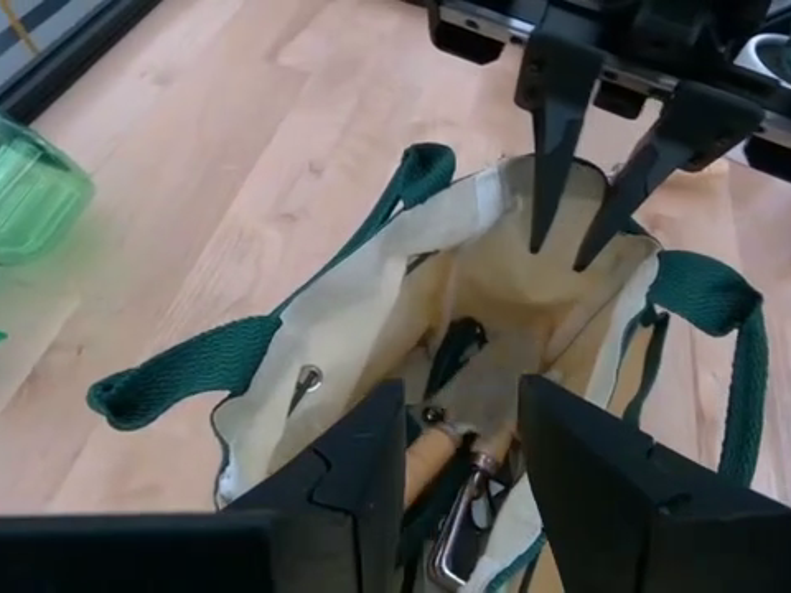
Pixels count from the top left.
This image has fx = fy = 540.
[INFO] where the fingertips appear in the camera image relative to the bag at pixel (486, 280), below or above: below
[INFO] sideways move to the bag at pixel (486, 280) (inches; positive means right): 1.2
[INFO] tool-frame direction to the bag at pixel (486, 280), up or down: down
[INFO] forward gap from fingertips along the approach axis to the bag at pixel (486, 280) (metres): 0.168
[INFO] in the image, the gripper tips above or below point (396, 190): below
